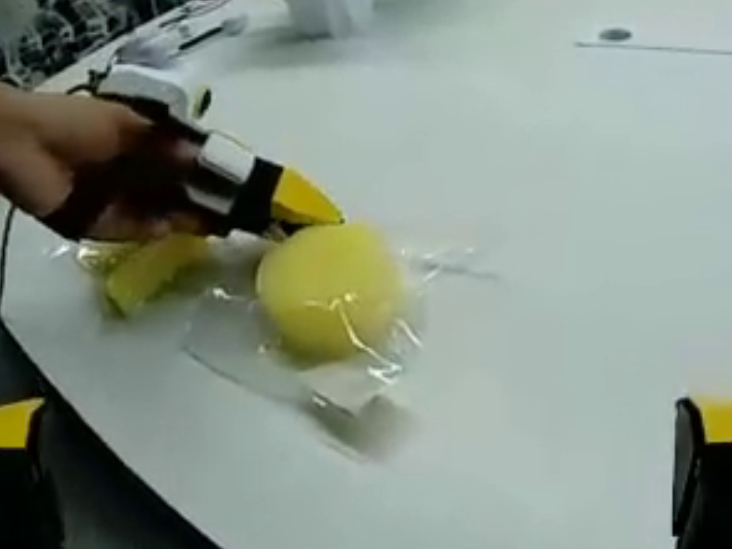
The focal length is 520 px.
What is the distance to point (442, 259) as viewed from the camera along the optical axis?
0.323 meters

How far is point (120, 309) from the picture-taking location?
372mm

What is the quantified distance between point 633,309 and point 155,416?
26.9 centimetres

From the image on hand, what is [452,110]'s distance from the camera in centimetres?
47.3

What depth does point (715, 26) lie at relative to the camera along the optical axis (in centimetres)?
47.6

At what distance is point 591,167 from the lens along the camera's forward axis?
1.143ft

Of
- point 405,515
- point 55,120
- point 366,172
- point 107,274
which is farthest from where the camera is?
point 366,172

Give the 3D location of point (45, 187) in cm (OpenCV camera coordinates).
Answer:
(-18.8, -4.4, 26.4)

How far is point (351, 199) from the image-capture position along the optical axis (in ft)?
1.324

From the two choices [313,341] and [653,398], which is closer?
[653,398]

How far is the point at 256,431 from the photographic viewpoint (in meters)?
0.259

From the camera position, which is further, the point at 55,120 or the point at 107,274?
the point at 107,274

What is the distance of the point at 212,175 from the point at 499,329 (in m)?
0.188

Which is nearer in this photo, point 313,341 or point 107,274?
point 313,341

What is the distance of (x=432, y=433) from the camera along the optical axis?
233 mm

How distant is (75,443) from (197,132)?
21.7 centimetres

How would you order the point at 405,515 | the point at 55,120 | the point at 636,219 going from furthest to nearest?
the point at 636,219
the point at 55,120
the point at 405,515

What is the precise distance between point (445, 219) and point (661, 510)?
0.235 metres

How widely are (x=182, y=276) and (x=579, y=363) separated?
0.285 meters

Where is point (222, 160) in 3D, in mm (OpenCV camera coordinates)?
(-85, -66, 297)

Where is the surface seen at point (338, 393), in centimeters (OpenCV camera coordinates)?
(-1.3, 5.9, 25.3)

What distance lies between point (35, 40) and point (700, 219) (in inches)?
254.54

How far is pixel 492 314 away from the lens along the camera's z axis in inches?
10.93
